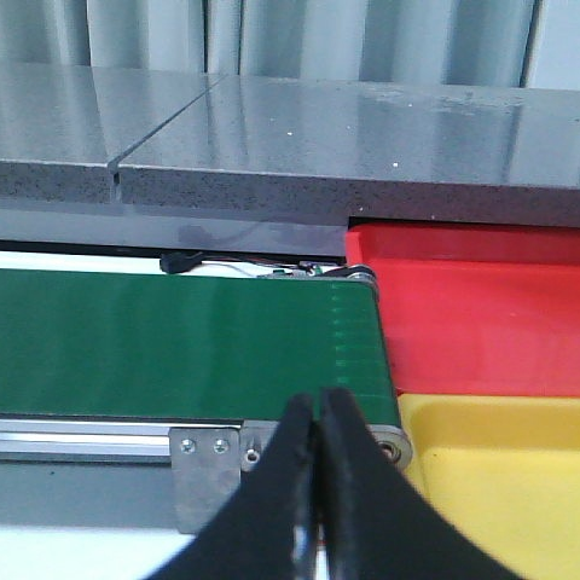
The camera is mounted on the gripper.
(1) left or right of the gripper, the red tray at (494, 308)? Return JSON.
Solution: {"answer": "right"}
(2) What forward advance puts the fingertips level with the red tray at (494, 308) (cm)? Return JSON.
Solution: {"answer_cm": 37.5}
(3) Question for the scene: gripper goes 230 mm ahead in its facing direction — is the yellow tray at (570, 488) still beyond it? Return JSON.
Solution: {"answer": false}
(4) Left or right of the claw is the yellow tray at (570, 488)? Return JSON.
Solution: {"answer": "right"}
